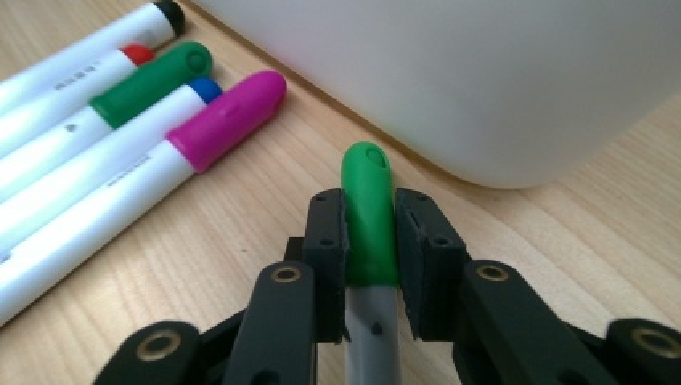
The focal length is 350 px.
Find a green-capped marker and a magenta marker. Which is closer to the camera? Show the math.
Green-capped marker: at (185, 63), depth ≈ 13.3 cm
Magenta marker: at (40, 260), depth ≈ 9.9 cm
Compare the depths: 9.9 < 13.3
Closer: magenta marker
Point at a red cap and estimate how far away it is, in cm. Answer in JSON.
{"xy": [140, 55], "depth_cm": 13.8}
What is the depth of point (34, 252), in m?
0.10
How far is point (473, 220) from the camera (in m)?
0.12
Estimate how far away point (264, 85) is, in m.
0.13
